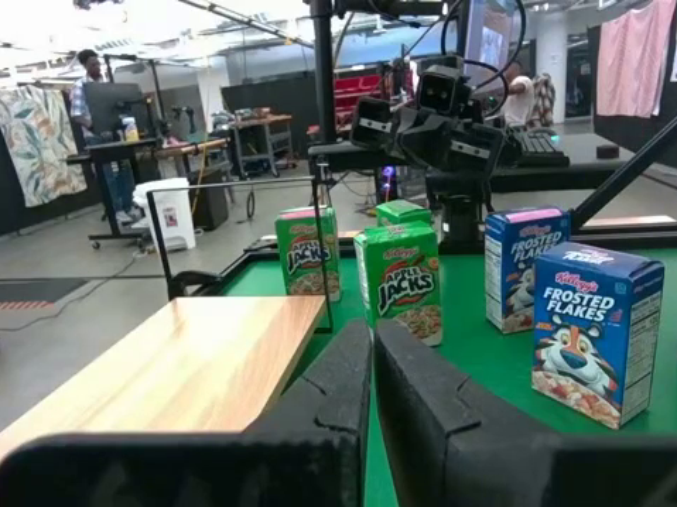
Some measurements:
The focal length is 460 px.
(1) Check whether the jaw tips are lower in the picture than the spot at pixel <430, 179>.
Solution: yes
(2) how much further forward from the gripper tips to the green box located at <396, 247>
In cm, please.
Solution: 31.4 centimetres
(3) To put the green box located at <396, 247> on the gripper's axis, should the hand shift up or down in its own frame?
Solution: down
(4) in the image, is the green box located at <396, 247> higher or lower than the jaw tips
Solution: higher
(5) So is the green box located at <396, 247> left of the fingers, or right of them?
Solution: right
